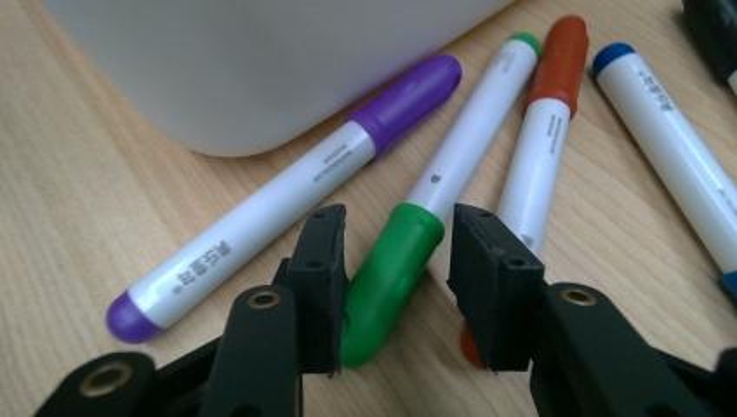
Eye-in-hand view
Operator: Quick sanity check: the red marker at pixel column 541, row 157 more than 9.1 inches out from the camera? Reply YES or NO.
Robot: NO.
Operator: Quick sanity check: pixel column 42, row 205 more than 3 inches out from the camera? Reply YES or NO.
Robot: YES.
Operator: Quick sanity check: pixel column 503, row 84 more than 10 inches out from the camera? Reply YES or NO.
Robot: NO.
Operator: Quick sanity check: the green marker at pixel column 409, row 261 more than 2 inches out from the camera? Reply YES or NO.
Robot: YES.
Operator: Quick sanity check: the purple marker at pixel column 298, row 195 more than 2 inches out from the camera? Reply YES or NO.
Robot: YES.
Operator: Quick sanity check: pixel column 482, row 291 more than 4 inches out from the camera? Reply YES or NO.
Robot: NO.
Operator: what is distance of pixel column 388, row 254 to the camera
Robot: Approximately 4.1 inches.
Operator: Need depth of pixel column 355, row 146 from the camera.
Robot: Approximately 4.6 inches.
